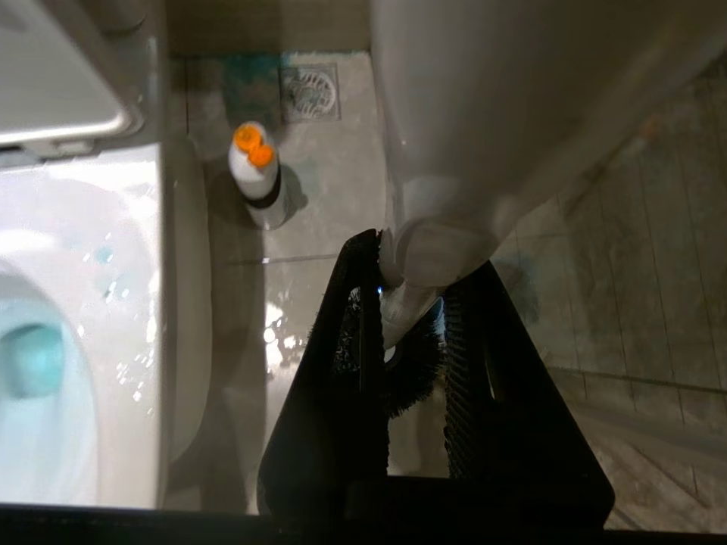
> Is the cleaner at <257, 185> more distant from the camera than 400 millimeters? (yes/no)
yes
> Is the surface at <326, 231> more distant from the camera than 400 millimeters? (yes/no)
yes
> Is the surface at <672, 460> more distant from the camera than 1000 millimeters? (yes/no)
no
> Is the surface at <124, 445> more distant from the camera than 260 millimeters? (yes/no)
yes
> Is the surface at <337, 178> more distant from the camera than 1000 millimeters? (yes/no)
no
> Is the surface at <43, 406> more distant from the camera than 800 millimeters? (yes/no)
no
